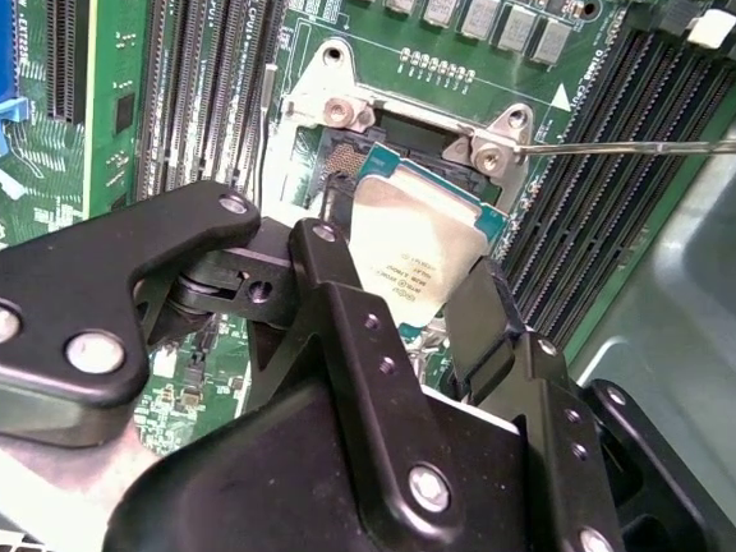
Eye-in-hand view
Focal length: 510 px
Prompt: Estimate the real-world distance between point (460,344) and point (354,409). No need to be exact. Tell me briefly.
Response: About 3 in, straight-line.

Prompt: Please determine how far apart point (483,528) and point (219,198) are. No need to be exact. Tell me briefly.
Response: Around 3 in.

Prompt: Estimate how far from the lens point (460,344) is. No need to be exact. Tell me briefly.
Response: 5 in from the camera.

